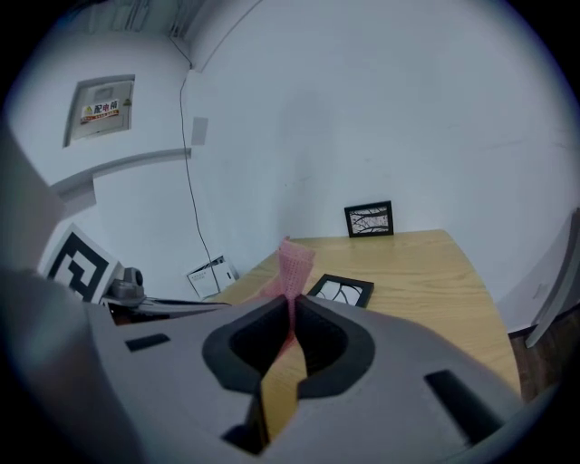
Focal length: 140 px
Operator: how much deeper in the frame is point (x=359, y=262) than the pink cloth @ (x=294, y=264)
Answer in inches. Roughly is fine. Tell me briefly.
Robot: Subtracting the depth of the pink cloth @ (x=294, y=264) from that of point (x=359, y=262) gives 8 in.
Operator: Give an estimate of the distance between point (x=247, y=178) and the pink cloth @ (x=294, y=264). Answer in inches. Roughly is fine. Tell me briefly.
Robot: A straight line from point (x=247, y=178) to the pink cloth @ (x=294, y=264) would be 26 in long.
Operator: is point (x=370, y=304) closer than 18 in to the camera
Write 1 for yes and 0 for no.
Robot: 1
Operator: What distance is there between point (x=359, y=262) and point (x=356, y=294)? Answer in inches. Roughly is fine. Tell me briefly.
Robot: Going straight from point (x=359, y=262) to point (x=356, y=294) covers 5 in.
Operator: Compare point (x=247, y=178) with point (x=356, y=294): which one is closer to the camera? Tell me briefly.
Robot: Between point (x=247, y=178) and point (x=356, y=294), the one closer to the camera is point (x=356, y=294).
